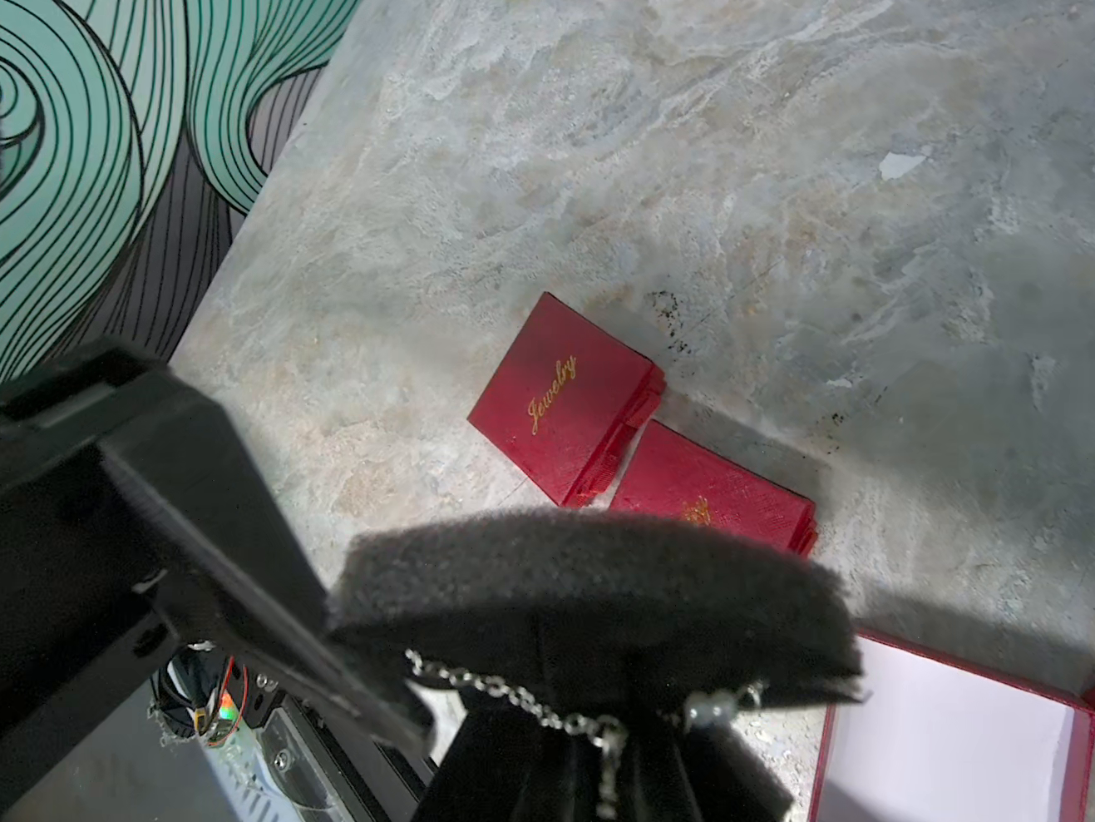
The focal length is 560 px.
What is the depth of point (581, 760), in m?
0.074
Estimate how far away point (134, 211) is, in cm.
53.7
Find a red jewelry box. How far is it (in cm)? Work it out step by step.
Pixel: (570, 395)
Edges: (523, 471), (610, 336)
Size in pixels = √((610 − 523)² + (471 − 336)²) = 161 px
Physical size ≈ 8.2 cm
Distance from the camera = focal length × physical size / size in pixels = 560 × 8.2 / 161 = 28.5 cm
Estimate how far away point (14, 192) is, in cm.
47.2
